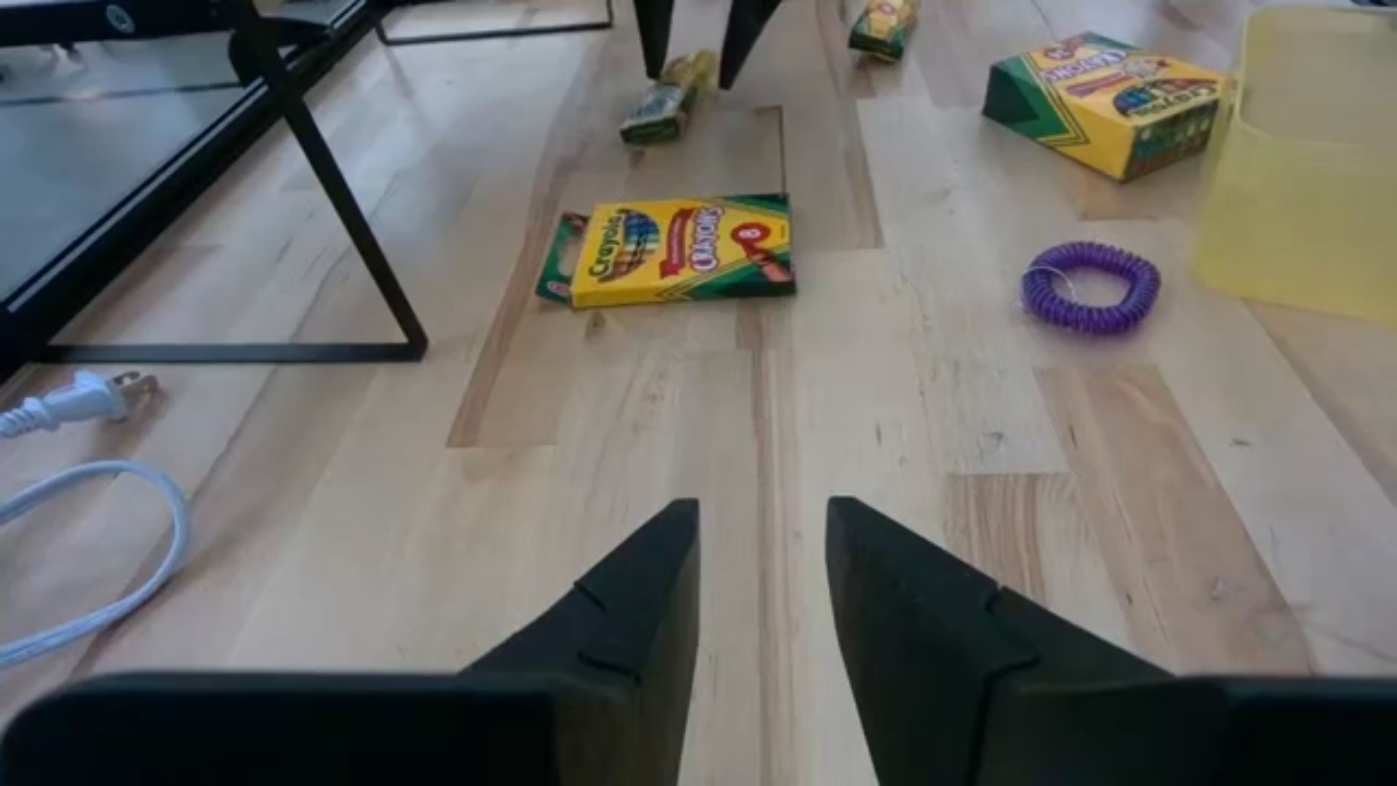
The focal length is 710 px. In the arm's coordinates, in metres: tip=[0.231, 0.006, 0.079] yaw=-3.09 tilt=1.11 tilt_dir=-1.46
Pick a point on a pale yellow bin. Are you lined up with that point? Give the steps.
Pale yellow bin: pixel (1297, 221)
Spot straight below the gripper: (789, 738)
Error right in the image: about 0.191 m
Error up in the image: about 0.153 m
Image right, in the arm's axes = (cos(yaw), sin(yaw)) = (cos(-3.09), sin(-3.09)) = (-0.999, -0.052)
Image up, in the arm's axes = (-sin(yaw), cos(yaw)) = (0.052, -0.999)
Move = error right * image right + error up * image up = 0.191 * (-0.999, -0.052) + 0.153 * (0.052, -0.999) = (-0.183, -0.163) m
Goal = tip + move = (0.231, 0.006) + (-0.183, -0.163) = (0.048, -0.157) m
Length of the move = sqrt((-0.183)^2 + (-0.163)^2) = 0.245 m
Lined up (within 0.02 m)? 0.245 >= 0.02, so no
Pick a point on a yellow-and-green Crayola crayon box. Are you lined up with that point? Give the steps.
Yellow-and-green Crayola crayon box: pixel (1114, 101)
Spot straight below the gripper: (789, 738)
Error right in the image: about 0.179 m
Error up in the image: about 0.276 m
Image right, in the arm's axes = (cos(yaw), sin(yaw)) = (cos(-3.09), sin(-3.09)) = (-0.999, -0.052)
Image up, in the arm's axes = (-sin(yaw), cos(yaw)) = (0.052, -0.999)
Move = error right * image right + error up * image up = 0.179 * (-0.999, -0.052) + 0.276 * (0.052, -0.999) = (-0.164, -0.285) m
Goal = tip + move = (0.231, 0.006) + (-0.164, -0.285) = (0.067, -0.279) m
Length of the move = sqrt((-0.164)^2 + (-0.285)^2) = 0.329 m
Lined up (within 0.02 m)? 0.329 >= 0.02, so no
